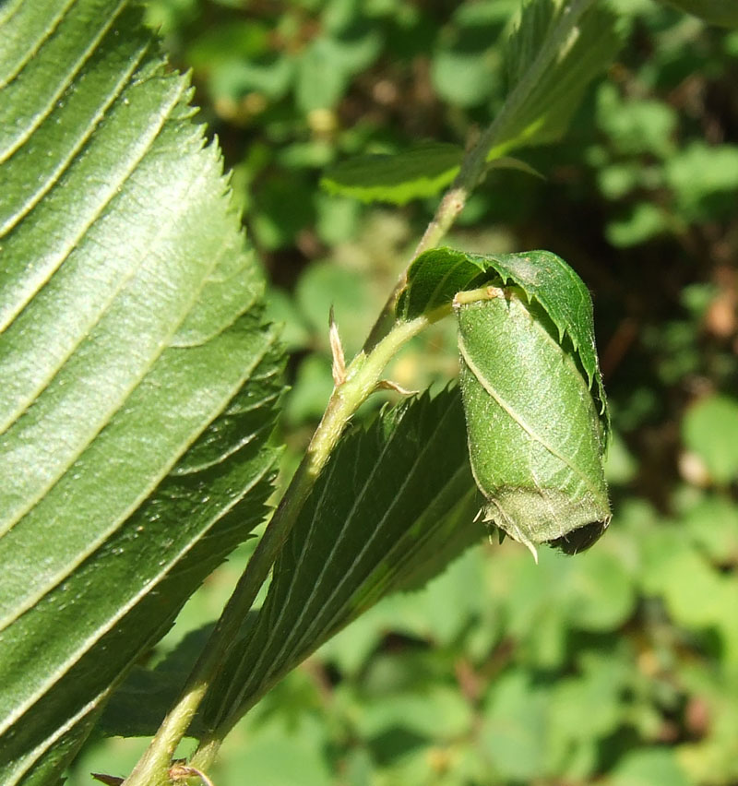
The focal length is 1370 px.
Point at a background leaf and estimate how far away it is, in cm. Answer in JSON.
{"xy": [396, 173], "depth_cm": 10.7}
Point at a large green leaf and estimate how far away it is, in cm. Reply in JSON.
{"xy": [360, 541], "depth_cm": 8.9}
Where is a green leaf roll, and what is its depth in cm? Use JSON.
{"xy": [529, 422], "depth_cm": 7.6}
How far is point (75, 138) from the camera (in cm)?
7.7
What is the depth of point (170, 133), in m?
0.077
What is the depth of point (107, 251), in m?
0.077
